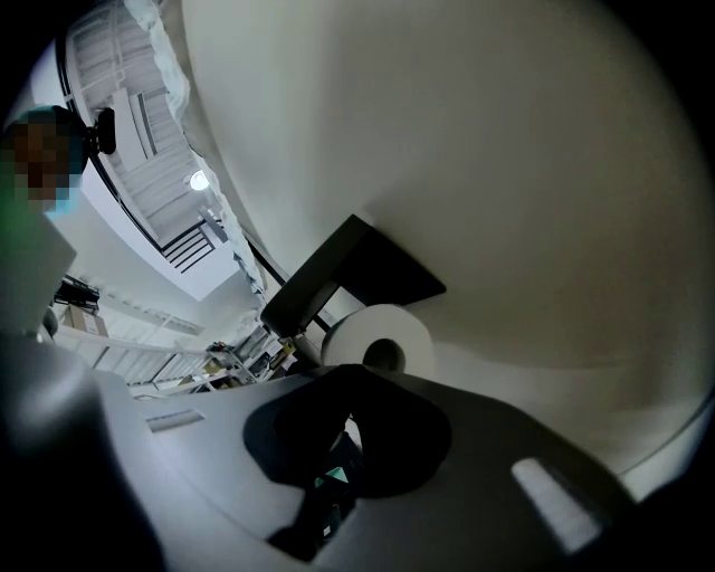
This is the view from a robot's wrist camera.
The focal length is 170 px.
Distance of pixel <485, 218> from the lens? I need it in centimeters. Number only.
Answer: 6.8
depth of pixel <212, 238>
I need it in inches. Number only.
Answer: 96.0
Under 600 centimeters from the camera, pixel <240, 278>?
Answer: yes
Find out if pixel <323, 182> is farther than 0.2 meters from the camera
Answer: no
